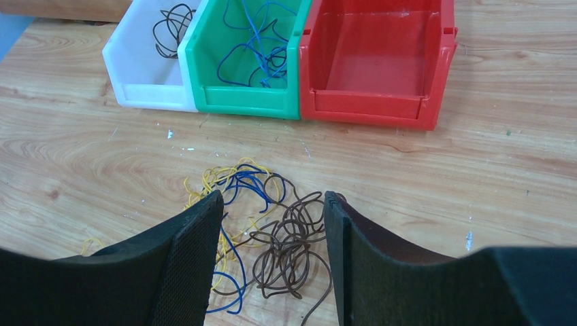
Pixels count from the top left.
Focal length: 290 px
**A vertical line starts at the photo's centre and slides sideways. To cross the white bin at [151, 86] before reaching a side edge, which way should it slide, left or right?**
left

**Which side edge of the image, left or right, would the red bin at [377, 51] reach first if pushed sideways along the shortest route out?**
right

